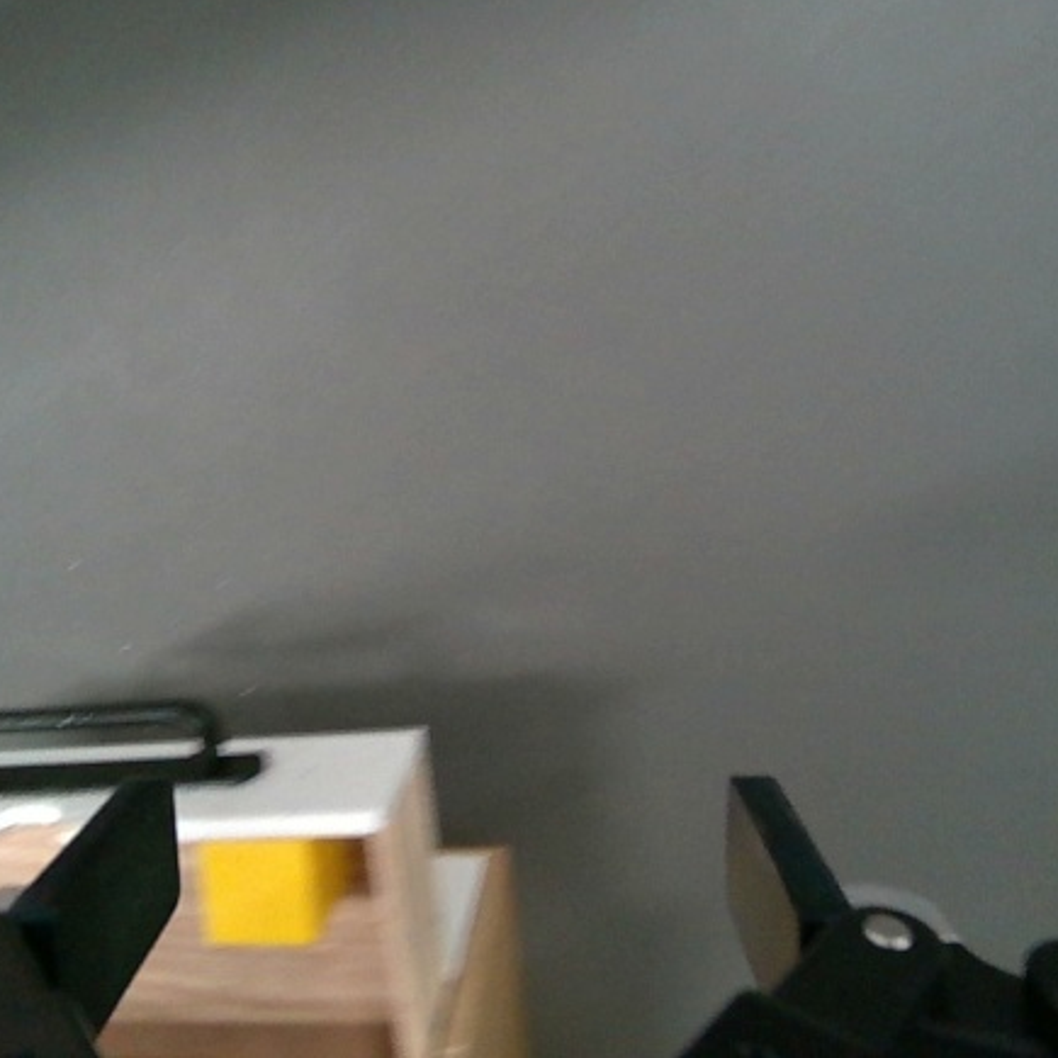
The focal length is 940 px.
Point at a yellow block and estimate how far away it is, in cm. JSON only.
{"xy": [271, 888], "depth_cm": 38.6}
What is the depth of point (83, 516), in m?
0.544
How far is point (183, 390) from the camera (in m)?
0.525
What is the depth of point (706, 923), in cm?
55.5
